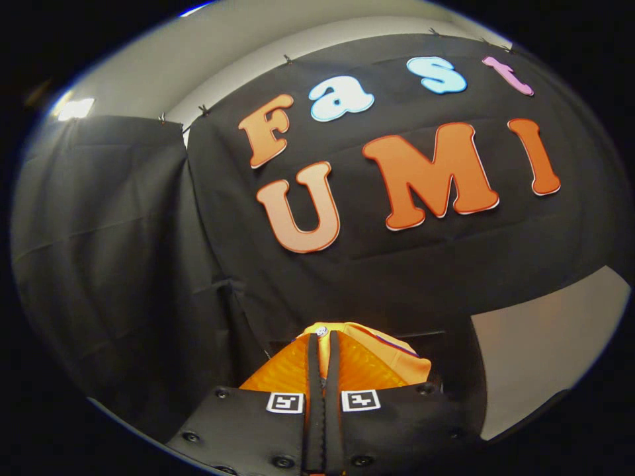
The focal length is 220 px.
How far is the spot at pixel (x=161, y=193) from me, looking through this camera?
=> 0.807 m
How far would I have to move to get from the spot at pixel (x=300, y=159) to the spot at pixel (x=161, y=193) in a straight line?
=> 0.676 m
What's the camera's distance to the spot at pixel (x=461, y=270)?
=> 0.597 m
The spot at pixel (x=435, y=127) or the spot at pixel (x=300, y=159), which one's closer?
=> the spot at pixel (x=435, y=127)
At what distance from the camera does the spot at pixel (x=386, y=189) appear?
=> 0.664 m
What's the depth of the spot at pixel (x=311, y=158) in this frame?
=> 0.763 m
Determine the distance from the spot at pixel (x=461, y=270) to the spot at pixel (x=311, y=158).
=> 0.697 m
